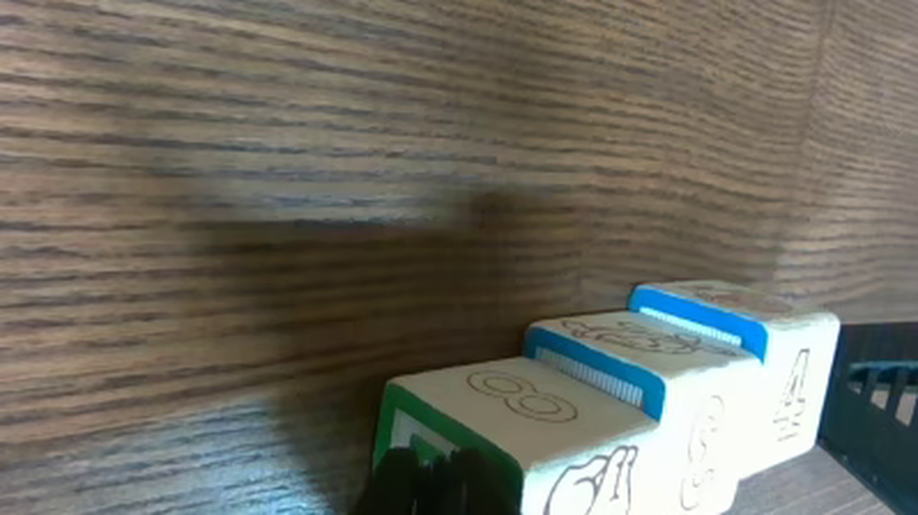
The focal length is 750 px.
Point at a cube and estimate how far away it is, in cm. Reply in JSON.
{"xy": [679, 373], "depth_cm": 11.1}
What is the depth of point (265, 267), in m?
0.10
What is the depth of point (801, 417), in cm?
14.0
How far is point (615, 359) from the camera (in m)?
0.12
